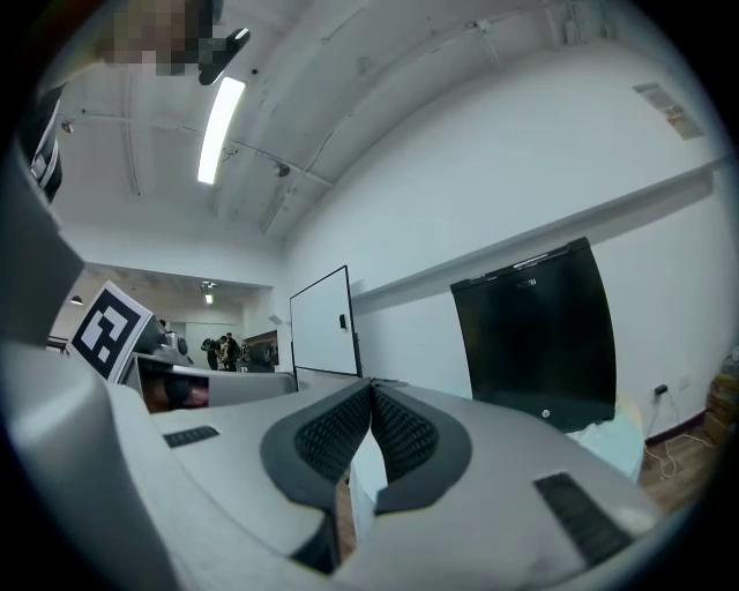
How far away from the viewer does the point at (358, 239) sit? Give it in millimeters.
1563 millimeters
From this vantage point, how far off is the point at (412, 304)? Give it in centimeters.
128 centimeters
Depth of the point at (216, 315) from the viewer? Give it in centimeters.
542 centimeters
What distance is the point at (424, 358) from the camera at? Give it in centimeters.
118 centimeters
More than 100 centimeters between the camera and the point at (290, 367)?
yes
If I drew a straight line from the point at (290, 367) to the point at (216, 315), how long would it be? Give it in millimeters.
5521 millimeters
